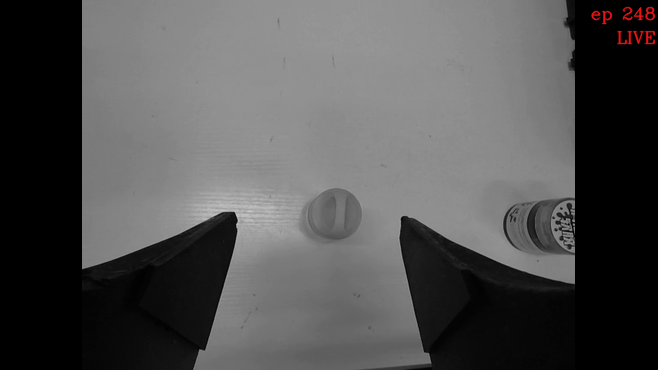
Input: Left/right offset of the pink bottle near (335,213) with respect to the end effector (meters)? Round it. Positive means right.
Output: +0.01
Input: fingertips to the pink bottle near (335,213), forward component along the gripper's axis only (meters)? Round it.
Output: 0.05
